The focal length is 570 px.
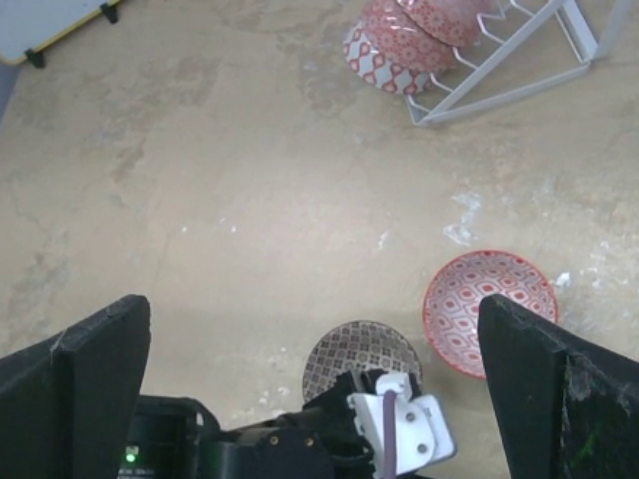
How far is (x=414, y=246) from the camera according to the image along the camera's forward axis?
24.22 inches

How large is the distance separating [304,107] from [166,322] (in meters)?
0.317

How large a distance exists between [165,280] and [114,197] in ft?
0.524

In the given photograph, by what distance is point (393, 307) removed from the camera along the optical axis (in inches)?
23.65

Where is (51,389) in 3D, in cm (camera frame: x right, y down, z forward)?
(-4.7, 2.6, 9.8)

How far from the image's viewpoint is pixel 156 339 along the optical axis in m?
0.686

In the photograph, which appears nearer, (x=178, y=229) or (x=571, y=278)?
(x=571, y=278)

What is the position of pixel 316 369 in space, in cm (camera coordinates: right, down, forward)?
(-0.3, 12.6, 55.5)

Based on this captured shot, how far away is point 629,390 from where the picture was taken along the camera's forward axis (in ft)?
0.267

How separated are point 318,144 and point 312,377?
0.951 ft

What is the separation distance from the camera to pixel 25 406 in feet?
0.295

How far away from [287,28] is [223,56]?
0.099 meters

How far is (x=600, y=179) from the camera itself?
573 mm

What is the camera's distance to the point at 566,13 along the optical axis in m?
0.640

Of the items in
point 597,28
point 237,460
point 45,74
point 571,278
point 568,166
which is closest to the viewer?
point 237,460

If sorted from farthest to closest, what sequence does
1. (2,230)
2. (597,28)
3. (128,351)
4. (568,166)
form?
(2,230) > (597,28) > (568,166) > (128,351)

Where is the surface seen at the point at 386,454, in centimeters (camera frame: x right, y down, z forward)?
(4.1, 13.3, 35.0)

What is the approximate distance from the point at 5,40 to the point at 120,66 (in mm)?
209

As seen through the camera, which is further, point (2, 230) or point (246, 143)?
point (2, 230)

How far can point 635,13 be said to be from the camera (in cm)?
61.9

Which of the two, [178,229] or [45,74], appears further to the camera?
[45,74]

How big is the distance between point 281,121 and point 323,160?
87 millimetres

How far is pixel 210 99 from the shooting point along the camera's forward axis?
78.4 centimetres
